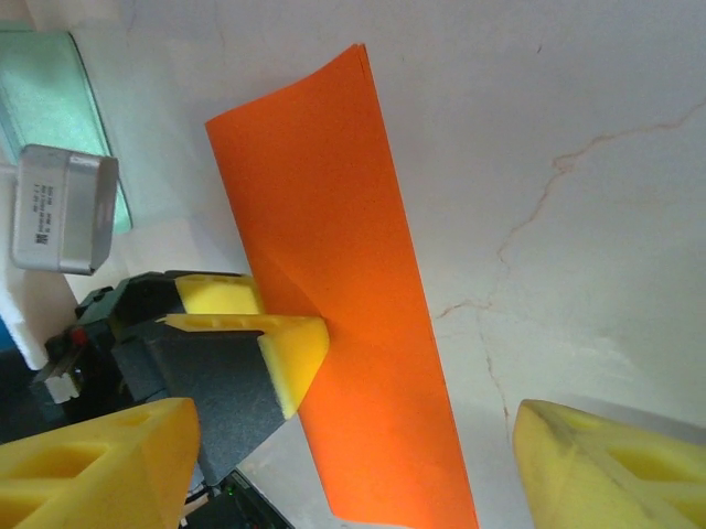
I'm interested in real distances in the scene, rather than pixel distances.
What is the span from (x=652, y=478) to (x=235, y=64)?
0.200 metres

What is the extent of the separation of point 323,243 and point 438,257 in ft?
0.202

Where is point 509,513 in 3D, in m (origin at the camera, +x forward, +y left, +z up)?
(0.144, -0.053, -0.083)

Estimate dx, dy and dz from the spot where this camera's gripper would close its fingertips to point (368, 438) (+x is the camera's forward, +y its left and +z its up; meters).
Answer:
(0.109, -0.007, -0.048)

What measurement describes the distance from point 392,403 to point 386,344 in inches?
1.12

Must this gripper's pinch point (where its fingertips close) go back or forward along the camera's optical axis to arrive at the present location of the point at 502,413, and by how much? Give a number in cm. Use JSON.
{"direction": "forward", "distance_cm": 3.7}

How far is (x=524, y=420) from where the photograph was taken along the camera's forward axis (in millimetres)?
89

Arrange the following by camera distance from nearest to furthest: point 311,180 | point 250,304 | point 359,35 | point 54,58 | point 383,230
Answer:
point 359,35, point 383,230, point 311,180, point 250,304, point 54,58

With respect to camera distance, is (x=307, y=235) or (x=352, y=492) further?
(x=352, y=492)

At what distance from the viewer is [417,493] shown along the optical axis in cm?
18.5

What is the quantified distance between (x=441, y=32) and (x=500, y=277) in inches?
2.50

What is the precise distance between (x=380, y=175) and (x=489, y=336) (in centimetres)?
6.0

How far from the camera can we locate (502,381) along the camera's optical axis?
0.417ft

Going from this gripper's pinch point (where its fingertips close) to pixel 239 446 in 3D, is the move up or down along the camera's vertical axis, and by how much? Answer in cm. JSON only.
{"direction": "down", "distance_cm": 3.2}

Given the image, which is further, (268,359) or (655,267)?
(268,359)

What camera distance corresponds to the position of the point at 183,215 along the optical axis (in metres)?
0.332

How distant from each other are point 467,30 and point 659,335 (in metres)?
0.079

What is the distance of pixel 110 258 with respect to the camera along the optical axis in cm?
67.7

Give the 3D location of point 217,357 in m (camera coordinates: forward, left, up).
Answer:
(0.147, 0.045, -0.032)

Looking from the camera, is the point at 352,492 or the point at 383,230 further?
the point at 352,492

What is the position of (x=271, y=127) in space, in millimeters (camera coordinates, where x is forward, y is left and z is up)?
(182, 33, 58)

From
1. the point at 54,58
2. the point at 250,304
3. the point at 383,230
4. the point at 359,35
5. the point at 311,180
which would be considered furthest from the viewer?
the point at 54,58

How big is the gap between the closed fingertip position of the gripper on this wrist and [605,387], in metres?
0.059

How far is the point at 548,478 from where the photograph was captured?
0.079 metres

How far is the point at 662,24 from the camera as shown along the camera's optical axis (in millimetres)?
72

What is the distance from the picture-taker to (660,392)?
0.301 ft

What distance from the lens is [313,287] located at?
0.641 ft
